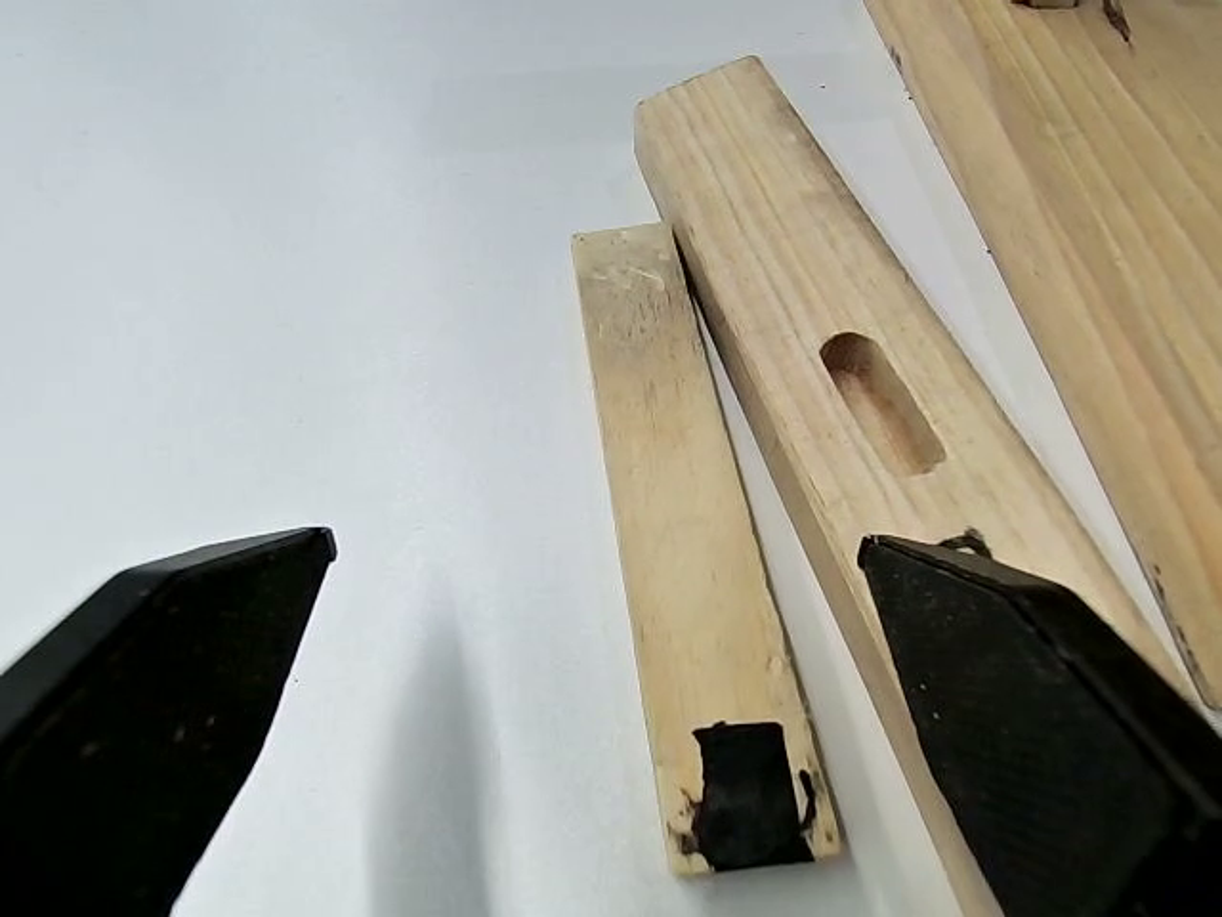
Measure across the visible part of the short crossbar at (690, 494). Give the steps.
True size ~ 13.0 cm
Endpoints: (642, 227), (759, 866)
Apparent size = sqrt((759 - 642)**2 + (866 - 227)**2) = 650 px
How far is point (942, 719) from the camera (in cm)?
7.4
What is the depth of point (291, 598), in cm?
8.4
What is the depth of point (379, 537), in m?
0.125
